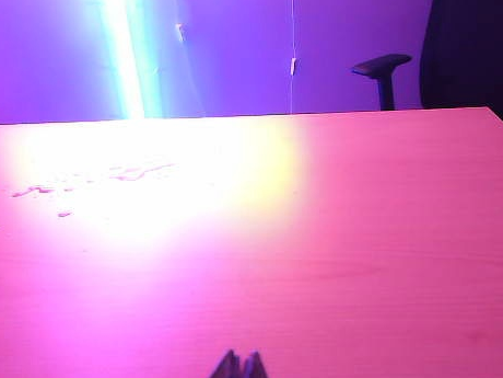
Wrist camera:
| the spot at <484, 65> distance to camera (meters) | 1.42 |
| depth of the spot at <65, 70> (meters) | 1.92 |
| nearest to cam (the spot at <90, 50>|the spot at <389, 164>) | spot at <389, 164> |
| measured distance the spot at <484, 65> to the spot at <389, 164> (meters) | 1.08 |
